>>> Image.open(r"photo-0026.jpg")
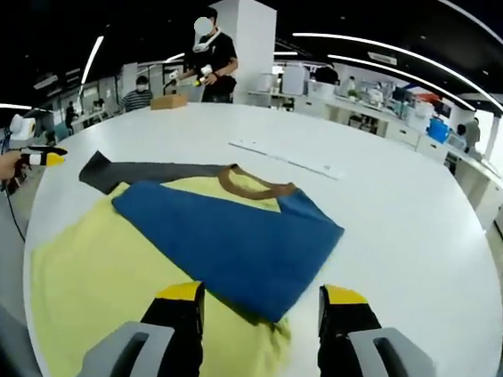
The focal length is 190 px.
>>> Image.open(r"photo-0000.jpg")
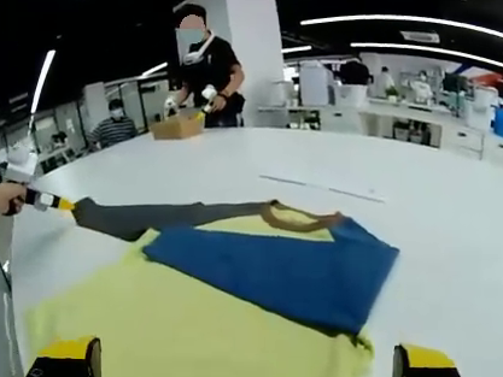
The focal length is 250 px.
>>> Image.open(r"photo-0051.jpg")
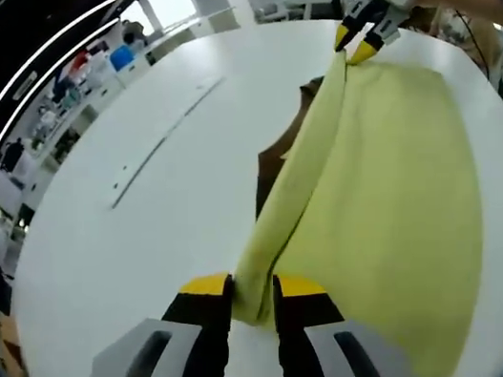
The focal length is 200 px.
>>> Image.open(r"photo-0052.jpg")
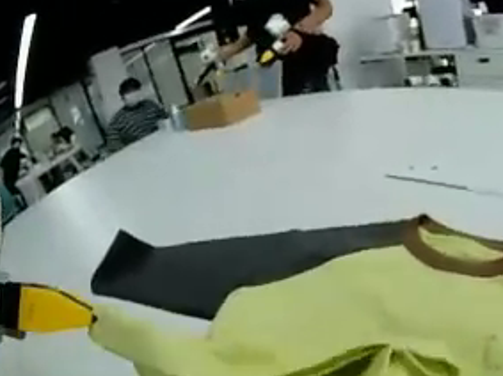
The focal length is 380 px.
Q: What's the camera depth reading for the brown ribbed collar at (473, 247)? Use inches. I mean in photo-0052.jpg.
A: 11.0 inches
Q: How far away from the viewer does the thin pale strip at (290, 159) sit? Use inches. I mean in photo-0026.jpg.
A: 16.1 inches
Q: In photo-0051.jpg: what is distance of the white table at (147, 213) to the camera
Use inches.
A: 8.0 inches
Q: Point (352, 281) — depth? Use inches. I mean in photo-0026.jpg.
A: 6.3 inches
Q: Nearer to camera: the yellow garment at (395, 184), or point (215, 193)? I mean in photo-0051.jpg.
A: the yellow garment at (395, 184)
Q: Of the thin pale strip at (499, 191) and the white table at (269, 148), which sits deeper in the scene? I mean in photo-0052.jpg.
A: the white table
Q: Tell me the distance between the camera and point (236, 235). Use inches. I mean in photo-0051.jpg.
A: 6.2 inches
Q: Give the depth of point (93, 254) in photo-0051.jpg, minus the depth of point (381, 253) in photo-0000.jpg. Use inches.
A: -3.3 inches
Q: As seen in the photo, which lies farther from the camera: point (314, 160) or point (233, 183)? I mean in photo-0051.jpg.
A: point (233, 183)
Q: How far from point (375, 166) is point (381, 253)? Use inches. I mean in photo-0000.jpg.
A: 15.4 inches
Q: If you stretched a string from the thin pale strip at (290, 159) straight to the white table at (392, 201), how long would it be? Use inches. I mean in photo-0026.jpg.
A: 9.2 inches
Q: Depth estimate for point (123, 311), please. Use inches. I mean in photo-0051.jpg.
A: 5.7 inches
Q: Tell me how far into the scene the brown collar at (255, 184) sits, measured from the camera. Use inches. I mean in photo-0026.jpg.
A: 12.0 inches
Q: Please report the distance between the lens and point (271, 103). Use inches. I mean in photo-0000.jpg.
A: 108.1 inches
